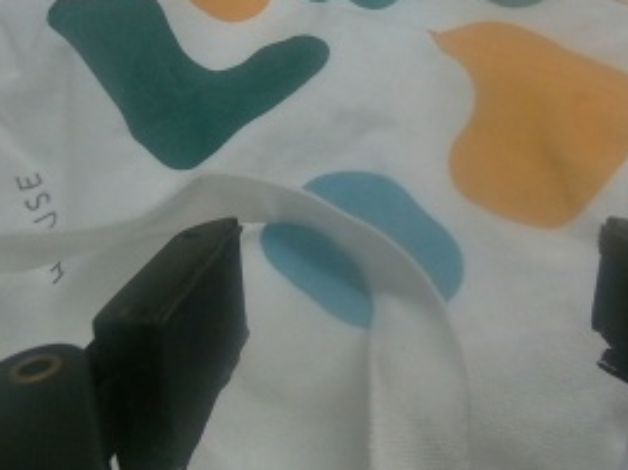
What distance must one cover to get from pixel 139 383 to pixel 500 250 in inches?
5.11

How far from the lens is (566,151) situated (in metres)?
0.187

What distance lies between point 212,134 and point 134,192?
0.035 meters

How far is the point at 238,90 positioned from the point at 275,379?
0.123m

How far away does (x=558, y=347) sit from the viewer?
147 mm

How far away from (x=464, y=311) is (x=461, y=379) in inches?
1.49

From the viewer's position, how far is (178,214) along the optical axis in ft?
0.584

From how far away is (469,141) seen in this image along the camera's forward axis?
195 millimetres

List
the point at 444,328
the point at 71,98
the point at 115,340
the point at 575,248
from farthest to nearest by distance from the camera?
the point at 71,98
the point at 575,248
the point at 444,328
the point at 115,340

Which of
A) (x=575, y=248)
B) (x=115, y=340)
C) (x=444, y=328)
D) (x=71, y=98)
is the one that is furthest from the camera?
(x=71, y=98)

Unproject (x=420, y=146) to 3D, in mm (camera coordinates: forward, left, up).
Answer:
(196, -41, 34)

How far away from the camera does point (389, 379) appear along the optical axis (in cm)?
12.3

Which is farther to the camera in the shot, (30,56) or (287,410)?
(30,56)

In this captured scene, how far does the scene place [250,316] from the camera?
6.18 inches

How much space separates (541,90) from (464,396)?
0.472ft

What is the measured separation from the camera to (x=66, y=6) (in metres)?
0.224

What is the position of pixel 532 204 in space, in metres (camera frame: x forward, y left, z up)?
(0.178, -0.077, 0.011)

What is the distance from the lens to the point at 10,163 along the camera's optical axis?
0.219 meters

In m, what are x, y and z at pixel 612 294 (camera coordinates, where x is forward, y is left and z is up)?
(0.089, -0.053, -0.011)

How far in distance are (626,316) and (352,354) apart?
0.254 feet

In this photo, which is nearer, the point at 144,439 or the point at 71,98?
the point at 144,439

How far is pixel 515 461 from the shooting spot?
13.4 cm

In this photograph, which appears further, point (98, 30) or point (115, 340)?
point (98, 30)
